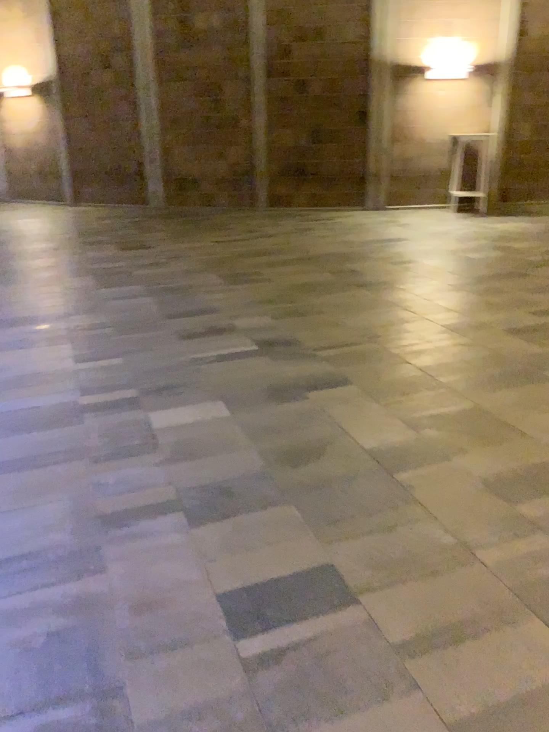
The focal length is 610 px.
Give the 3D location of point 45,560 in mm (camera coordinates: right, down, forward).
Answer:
(-765, 681, 2045)

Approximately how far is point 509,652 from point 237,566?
84 centimetres

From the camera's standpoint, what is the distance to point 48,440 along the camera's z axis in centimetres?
283

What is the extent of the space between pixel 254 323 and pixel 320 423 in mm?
1639

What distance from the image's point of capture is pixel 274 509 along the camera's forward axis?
2.30 meters

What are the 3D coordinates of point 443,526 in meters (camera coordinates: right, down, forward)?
(0.61, 0.60, 2.18)

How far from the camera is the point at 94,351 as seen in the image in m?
3.94

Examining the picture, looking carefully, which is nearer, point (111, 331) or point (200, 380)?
point (200, 380)

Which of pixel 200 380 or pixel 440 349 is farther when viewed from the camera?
pixel 440 349

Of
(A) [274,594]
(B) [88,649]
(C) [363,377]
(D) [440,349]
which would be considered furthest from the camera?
(D) [440,349]

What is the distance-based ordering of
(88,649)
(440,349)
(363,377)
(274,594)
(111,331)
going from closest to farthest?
(88,649) < (274,594) < (363,377) < (440,349) < (111,331)

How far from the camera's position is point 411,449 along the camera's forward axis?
2713 millimetres

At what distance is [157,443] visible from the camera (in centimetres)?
280

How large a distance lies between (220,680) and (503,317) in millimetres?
3645

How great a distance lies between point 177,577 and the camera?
1.95 meters

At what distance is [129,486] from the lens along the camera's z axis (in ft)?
8.07

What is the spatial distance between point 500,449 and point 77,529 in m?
1.81

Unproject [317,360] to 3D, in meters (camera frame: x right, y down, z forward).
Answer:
(0.27, 0.01, 3.75)

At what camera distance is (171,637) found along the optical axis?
172 centimetres

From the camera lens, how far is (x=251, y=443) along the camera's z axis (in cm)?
279

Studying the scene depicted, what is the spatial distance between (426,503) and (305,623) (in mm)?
763

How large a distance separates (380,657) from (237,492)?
93 centimetres
